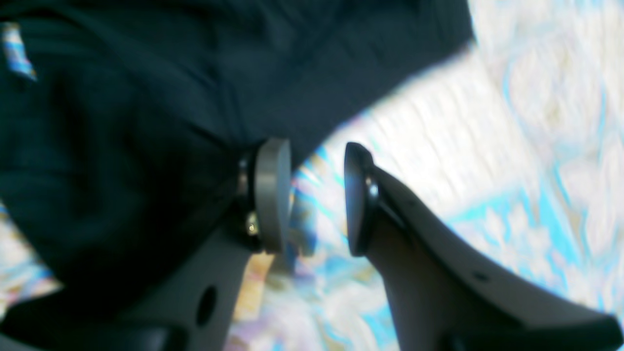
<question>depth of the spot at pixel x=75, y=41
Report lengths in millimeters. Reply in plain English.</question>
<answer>The camera sees the spot at pixel x=75, y=41 at a depth of 153 mm.</answer>
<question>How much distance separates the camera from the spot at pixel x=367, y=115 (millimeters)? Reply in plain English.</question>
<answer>The estimated depth of the spot at pixel x=367, y=115 from the camera is 175 mm.</answer>
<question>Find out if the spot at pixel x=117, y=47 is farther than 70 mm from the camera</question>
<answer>yep</answer>
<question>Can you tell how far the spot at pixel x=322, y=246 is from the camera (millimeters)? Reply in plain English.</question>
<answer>In this image, the depth of the spot at pixel x=322, y=246 is roughly 169 mm.</answer>
